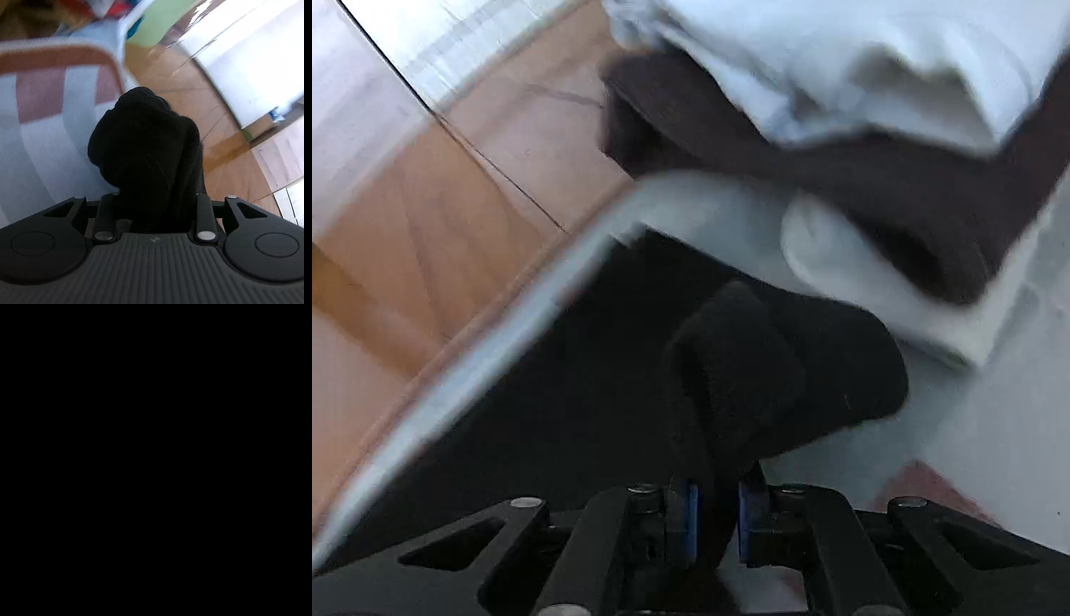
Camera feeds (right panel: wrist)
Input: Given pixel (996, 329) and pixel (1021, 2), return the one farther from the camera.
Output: My answer is pixel (996, 329).
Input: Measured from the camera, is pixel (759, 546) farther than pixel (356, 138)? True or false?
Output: False
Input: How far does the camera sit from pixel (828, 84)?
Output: 16.9cm, roughly.
